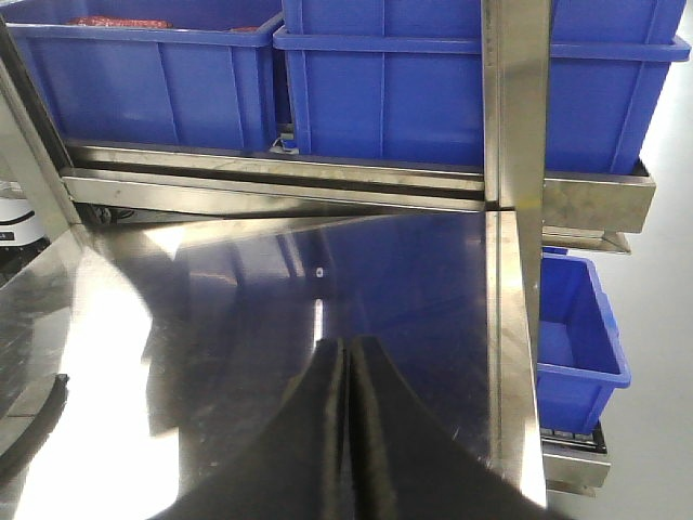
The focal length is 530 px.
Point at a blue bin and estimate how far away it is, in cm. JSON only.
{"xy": [569, 403], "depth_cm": 98.2}
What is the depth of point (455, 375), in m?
0.435
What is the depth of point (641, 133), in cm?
64.4
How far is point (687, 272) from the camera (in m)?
1.649
